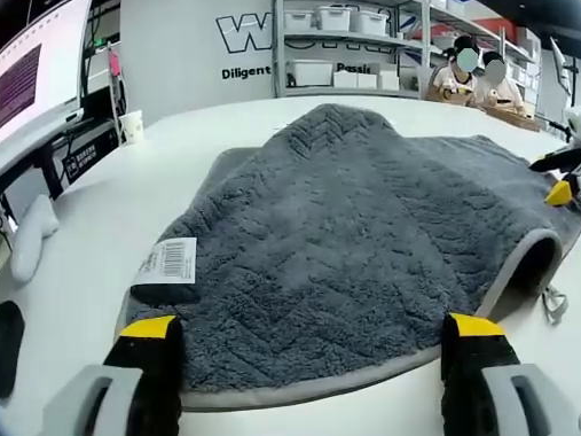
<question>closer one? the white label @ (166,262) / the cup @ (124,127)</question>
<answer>The white label.</answer>
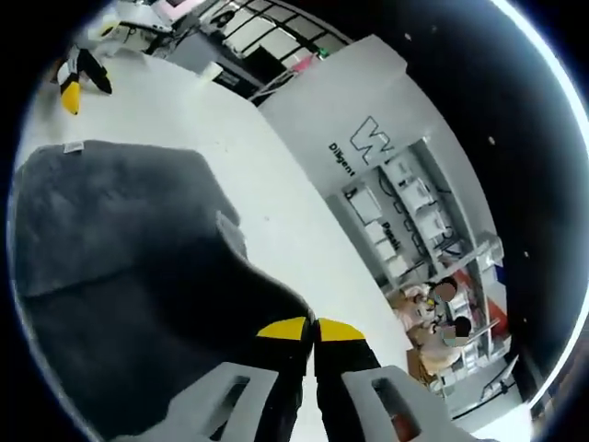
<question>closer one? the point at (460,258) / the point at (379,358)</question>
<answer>The point at (379,358).</answer>
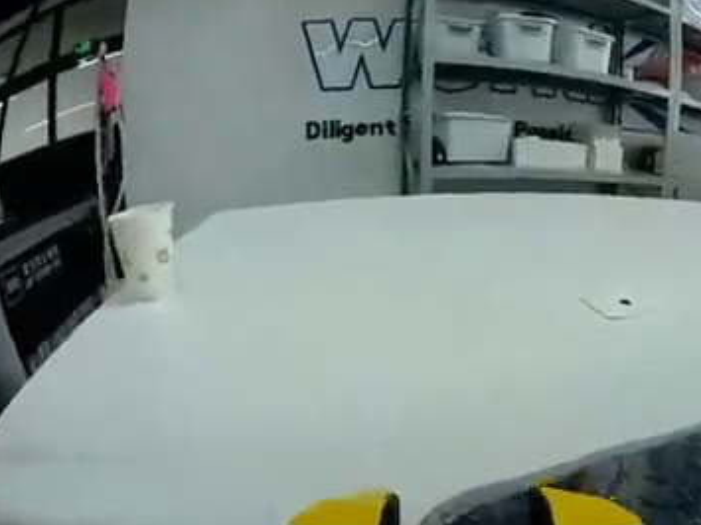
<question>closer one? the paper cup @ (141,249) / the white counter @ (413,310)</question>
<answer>The white counter.</answer>
